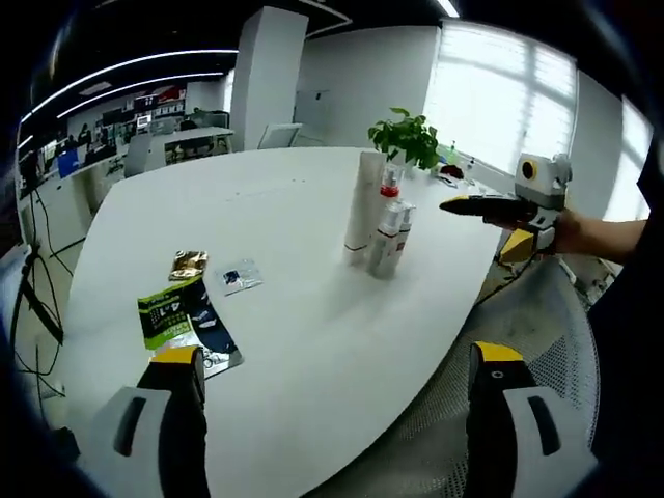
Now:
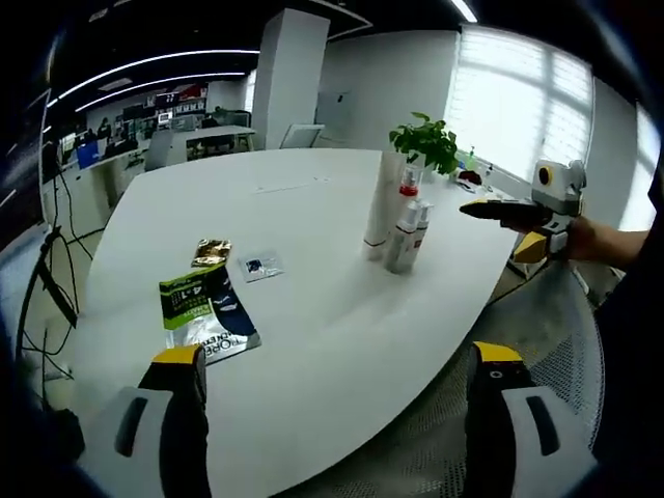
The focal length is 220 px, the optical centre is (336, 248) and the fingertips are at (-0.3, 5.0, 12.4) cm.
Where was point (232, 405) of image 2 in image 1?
[223, 421]
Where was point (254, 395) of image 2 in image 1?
[241, 414]
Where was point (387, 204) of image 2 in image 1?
[367, 206]
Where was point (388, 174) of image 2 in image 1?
[368, 176]
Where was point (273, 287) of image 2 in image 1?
[252, 300]
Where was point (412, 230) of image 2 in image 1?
[394, 233]
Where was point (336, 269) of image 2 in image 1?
[317, 276]
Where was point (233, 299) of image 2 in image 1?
[212, 315]
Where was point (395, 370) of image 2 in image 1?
[383, 380]
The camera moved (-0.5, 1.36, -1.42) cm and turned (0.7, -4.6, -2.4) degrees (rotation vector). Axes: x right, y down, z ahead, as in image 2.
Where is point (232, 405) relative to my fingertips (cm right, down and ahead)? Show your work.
Same point in image 1: (223, 421)
Lens distortion: too large to triangulate
Estimated depth ~ 16.0 cm
Right of the camera ~ -10.4 cm
Down from the camera ~ 15.7 cm
From the fingertips = (right, down, depth) - fingertips = (-10.4, 15.7, 16.0) - (-0.3, 5.0, 12.4) = (-10.1, 10.7, 3.6) cm
Between the fingers? no
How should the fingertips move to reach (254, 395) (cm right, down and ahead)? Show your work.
Same point in image 1: (241, 414)
Lens distortion: too large to triangulate
Estimated depth ~ 17.5 cm
Right of the camera ~ -8.4 cm
Down from the camera ~ 15.0 cm
From the fingertips = (right, down, depth) - fingertips = (-8.4, 15.0, 17.5) - (-0.3, 5.0, 12.4) = (-8.1, 10.0, 5.1) cm
Between the fingers? no
